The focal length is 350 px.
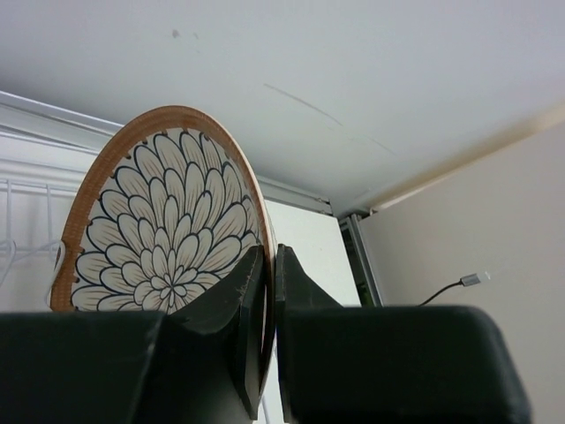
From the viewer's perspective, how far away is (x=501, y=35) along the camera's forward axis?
0.47 metres

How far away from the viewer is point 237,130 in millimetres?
533

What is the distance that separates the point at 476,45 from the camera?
47.9 centimetres

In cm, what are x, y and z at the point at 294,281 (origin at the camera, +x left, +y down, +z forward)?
(-0.3, 2.0, 10.2)

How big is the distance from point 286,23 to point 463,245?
0.62m

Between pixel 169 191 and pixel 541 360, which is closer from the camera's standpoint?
pixel 169 191

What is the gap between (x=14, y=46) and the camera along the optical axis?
1.105ft

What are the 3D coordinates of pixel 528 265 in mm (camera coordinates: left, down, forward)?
(-480, 105, 677)

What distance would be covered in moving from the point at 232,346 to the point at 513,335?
0.79 meters

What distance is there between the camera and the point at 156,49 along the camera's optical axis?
376 millimetres

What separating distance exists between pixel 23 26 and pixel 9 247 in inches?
8.15

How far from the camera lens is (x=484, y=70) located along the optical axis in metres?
0.53

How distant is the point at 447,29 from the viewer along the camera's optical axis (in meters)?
0.44

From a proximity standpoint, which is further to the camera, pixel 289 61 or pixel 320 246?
pixel 320 246

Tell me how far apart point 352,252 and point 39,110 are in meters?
0.76

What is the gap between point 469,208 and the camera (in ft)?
2.52
